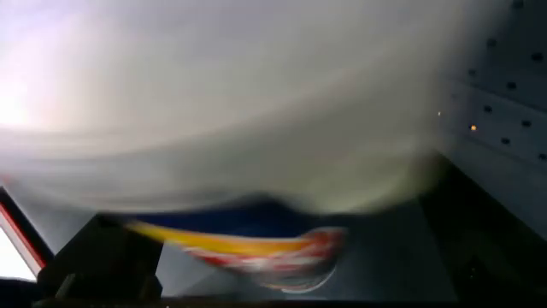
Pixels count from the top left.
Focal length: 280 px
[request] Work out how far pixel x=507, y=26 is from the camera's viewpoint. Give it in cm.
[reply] I'd say 16.3 cm.
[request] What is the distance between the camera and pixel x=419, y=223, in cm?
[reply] The depth is 20.5 cm.
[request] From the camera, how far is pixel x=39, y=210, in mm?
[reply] The depth is 250 mm.
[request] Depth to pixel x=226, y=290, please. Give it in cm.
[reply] Maybe 20.1 cm.
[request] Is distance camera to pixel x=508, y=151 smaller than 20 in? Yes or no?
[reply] yes
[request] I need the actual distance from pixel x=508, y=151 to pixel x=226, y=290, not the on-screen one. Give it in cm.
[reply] That's roughly 24.0 cm.
